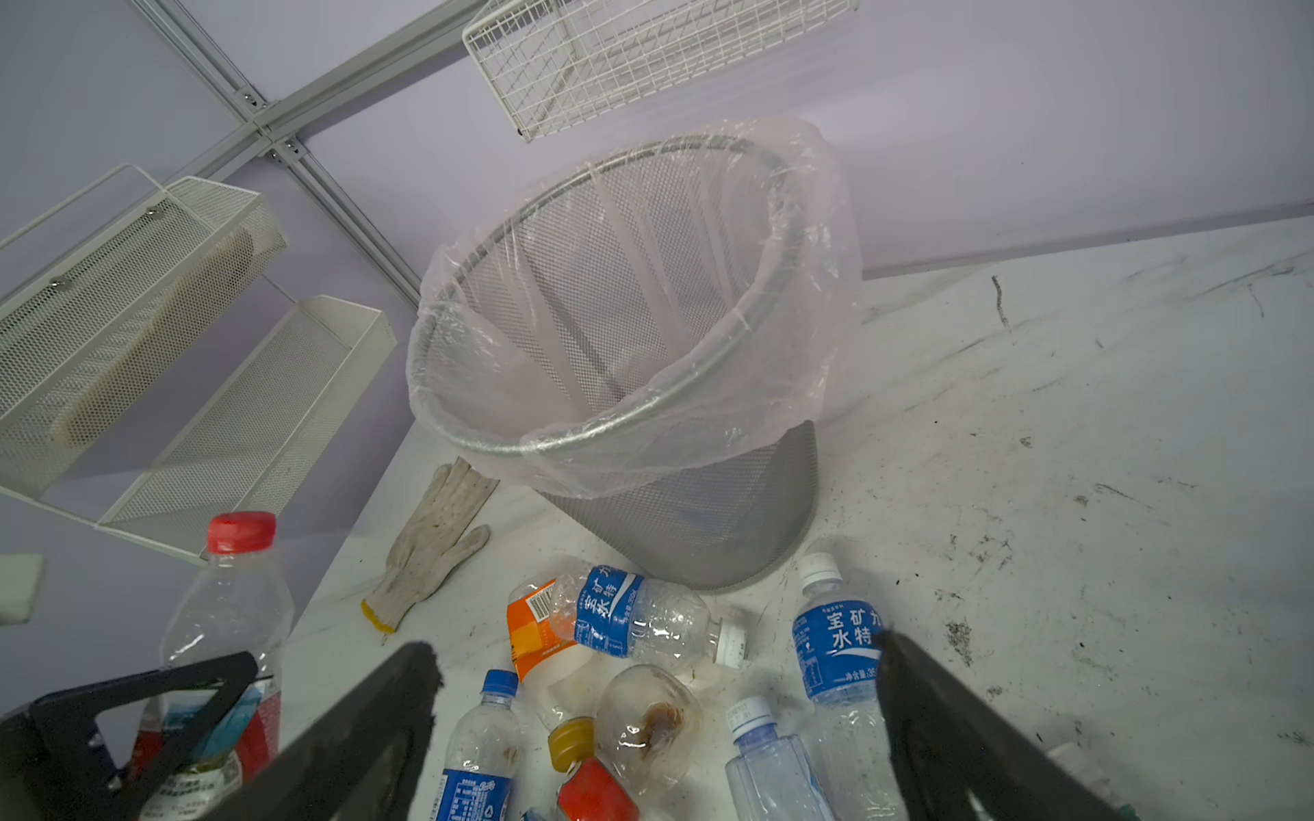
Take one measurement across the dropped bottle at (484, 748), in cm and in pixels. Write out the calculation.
True size ≈ 6.0 cm
Edges: (448, 740), (520, 757)
Size in pixels = √((520 − 448)² + (757 − 740)²) = 74 px
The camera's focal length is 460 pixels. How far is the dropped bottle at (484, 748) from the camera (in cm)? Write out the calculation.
Depth = focal length × true size / size in pixels = 460 × 6.0 / 74 = 37.3 cm
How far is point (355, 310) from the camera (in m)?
0.629
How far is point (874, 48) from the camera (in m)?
0.429
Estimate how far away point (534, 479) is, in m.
0.248
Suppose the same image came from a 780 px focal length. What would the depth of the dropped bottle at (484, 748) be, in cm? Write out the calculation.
Depth = focal length × true size / size in pixels = 780 × 6.0 / 74 = 63.2 cm
